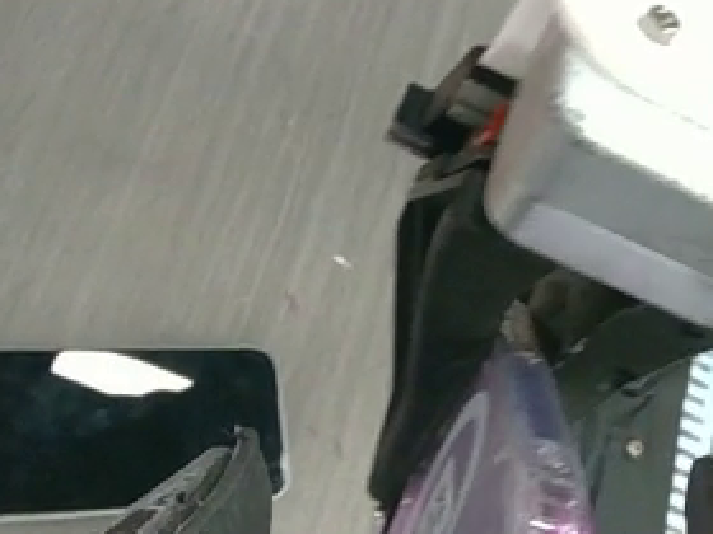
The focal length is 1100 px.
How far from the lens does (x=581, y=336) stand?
0.742 ft

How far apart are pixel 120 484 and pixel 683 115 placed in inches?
14.57

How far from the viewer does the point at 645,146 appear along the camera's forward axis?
0.453ft

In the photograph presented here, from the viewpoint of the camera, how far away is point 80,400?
47.3cm

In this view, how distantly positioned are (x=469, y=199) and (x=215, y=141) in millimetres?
360

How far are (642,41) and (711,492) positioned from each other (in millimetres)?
60

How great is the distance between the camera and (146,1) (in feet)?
1.831

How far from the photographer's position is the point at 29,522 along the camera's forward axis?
0.455 m

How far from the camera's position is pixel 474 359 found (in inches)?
9.52

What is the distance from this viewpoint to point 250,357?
506 mm

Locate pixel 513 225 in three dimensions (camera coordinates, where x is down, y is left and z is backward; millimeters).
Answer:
(-6, -22, -152)

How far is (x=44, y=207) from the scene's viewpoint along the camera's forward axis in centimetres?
50.3

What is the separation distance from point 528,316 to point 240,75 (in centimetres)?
34.1

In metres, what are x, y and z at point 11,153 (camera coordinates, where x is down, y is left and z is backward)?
(-0.048, 0.148, -0.506)

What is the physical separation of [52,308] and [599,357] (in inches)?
12.40

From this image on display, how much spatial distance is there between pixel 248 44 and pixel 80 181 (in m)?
0.117

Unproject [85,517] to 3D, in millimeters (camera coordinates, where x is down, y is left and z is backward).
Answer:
(103, 109, -461)

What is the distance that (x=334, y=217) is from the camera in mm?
557
